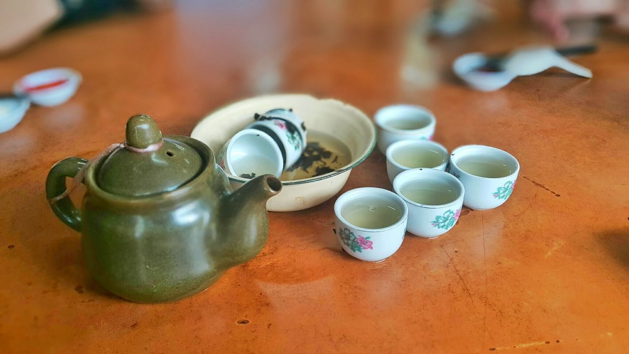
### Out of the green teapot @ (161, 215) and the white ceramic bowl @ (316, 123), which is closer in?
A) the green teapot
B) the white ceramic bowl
A) the green teapot

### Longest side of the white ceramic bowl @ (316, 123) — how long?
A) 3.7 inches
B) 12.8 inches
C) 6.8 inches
C) 6.8 inches

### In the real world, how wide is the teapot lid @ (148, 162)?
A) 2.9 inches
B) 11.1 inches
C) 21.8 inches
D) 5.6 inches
A) 2.9 inches

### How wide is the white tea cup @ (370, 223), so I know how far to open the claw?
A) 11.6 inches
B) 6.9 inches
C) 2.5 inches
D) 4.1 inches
C) 2.5 inches

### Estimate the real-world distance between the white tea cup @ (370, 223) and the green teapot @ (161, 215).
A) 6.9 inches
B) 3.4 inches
A) 6.9 inches

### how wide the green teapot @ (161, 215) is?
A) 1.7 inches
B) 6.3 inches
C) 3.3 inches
B) 6.3 inches

